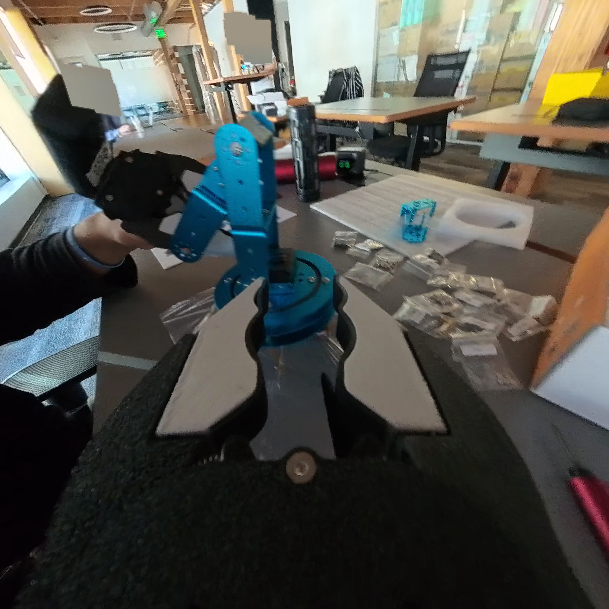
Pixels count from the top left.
Estimate how far from the lens the surface at (x=256, y=154) is. Tell me briefly. Answer: The depth of the surface at (x=256, y=154) is 154 mm.
Estimate how far from the lens the surface at (x=503, y=66) is. Tell me briefly. Answer: The depth of the surface at (x=503, y=66) is 3061 mm.
Estimate how far from the lens the surface at (x=125, y=383) is. Tell me briefly. Answer: The depth of the surface at (x=125, y=383) is 271 mm.
Estimate how far from the lens the surface at (x=499, y=47) is. Tell me briefly. Answer: The depth of the surface at (x=499, y=47) is 3027 mm.
Estimate how far from the lens the surface at (x=250, y=224) is. Tell me briefly. Answer: The depth of the surface at (x=250, y=224) is 184 mm.
Estimate how far from the lens the surface at (x=540, y=94) is. Tell me briefly. Answer: The depth of the surface at (x=540, y=94) is 1790 mm.
distance from camera to the surface at (x=224, y=343)? Tell me briefly. Answer: Looking through the camera, the surface at (x=224, y=343) is about 88 mm away.
Tell me how far it is between the surface at (x=250, y=224) and the surface at (x=499, y=47). Tell me briefly. Answer: Measured point to point, the surface at (x=250, y=224) and the surface at (x=499, y=47) are 4751 mm apart.
